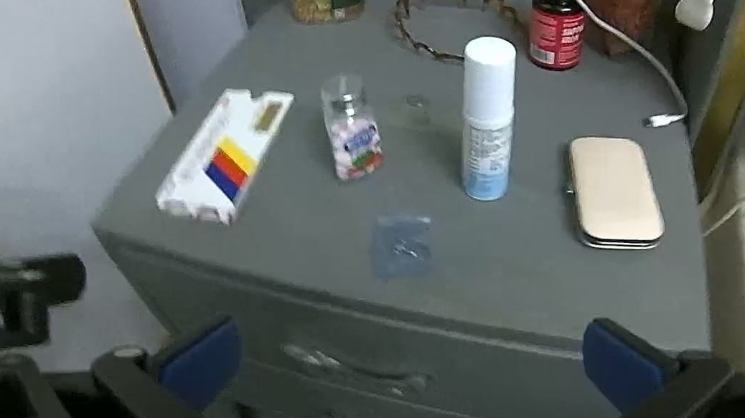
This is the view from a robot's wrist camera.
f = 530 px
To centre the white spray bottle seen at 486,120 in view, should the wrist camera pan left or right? Right
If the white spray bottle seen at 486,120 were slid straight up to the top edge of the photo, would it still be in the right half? Yes
